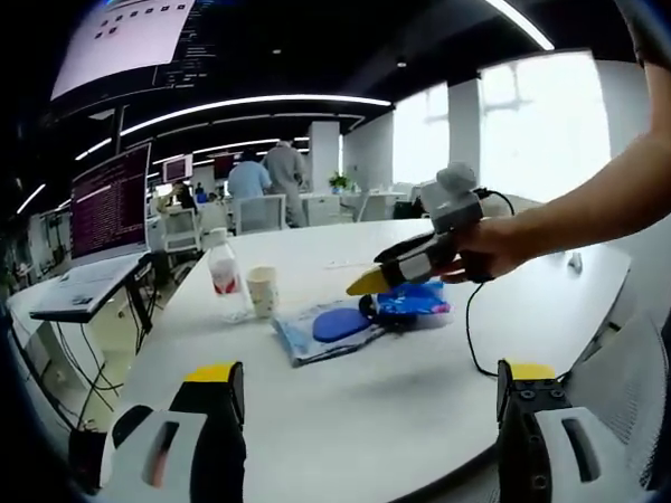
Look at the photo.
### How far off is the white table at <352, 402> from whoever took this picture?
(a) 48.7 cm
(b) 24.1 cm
b

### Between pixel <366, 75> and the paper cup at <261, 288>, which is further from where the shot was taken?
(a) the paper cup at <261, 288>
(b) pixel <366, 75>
b

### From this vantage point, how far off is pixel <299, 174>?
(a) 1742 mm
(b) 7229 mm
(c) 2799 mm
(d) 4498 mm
c

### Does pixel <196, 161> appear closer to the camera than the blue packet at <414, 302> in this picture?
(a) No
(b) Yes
a

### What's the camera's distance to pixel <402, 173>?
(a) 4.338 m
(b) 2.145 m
a

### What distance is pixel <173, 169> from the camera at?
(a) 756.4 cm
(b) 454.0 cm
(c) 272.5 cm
c

